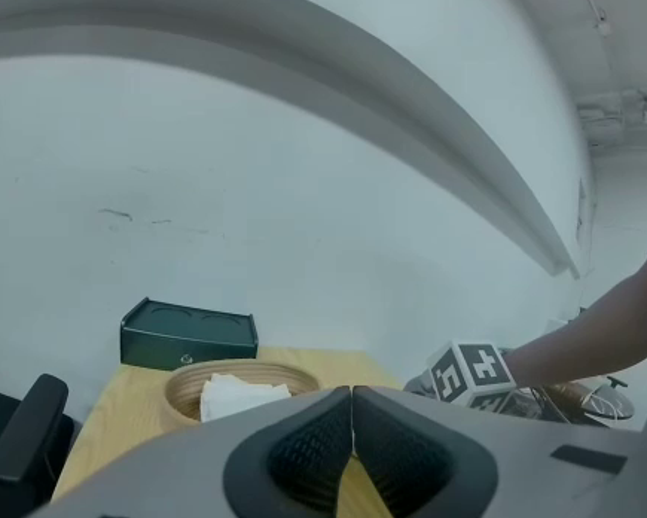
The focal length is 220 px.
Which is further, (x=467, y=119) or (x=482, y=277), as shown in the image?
(x=482, y=277)

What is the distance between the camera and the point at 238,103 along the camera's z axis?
453 millimetres

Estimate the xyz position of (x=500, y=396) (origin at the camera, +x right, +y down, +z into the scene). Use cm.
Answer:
(18.1, 13.9, 16.4)

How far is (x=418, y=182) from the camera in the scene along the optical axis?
2.270ft

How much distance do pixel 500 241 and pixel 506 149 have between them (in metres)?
0.554

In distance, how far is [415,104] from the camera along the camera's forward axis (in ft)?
1.893

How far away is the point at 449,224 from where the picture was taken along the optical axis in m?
0.781

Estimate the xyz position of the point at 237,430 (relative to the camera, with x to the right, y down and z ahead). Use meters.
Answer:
(-0.032, 0.059, 0.064)

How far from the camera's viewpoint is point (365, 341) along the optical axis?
0.660m

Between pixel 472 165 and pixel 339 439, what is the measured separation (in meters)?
1.034

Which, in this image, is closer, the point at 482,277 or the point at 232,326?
the point at 232,326

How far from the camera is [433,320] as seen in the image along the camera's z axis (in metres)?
0.799

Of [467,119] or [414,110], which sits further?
[414,110]

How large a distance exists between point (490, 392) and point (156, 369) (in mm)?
480

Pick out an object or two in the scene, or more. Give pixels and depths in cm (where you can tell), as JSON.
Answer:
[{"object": "round woven rope basket", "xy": [185, 390]}, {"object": "dark green case", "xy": [188, 332], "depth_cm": 36.0}]

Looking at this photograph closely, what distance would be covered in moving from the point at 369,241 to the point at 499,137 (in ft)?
1.933

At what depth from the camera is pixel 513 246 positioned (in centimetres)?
106.9

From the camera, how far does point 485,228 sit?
2.962ft
